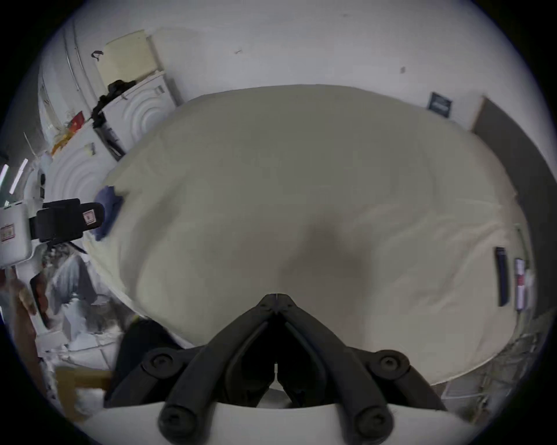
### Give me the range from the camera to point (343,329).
Approximately 16.9 cm

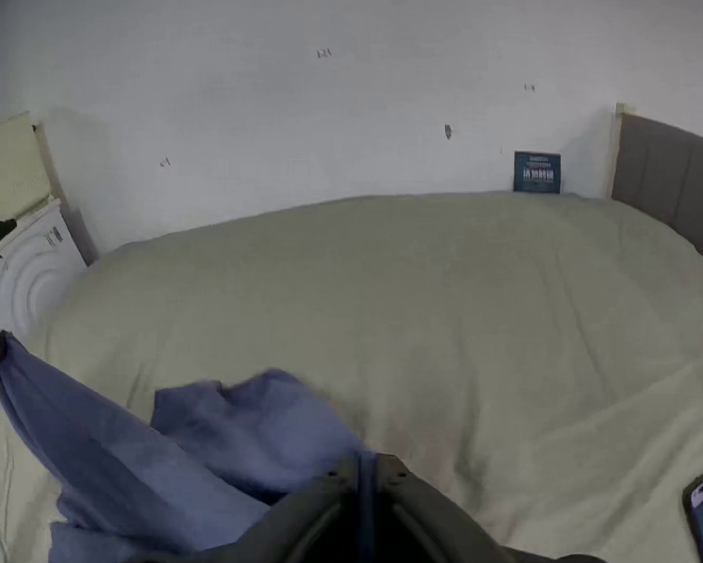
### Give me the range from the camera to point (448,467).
Approximately 22.3 cm

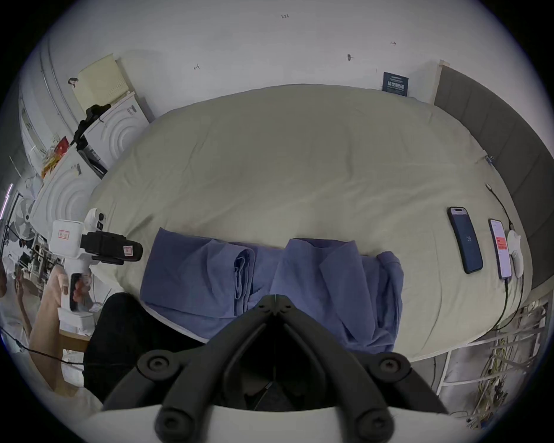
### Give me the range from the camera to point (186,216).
Approximately 33.1 cm

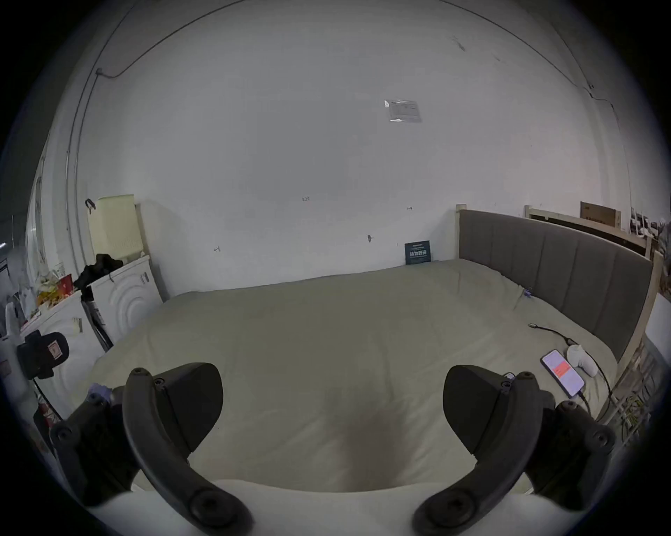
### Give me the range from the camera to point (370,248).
Approximately 118.9 cm

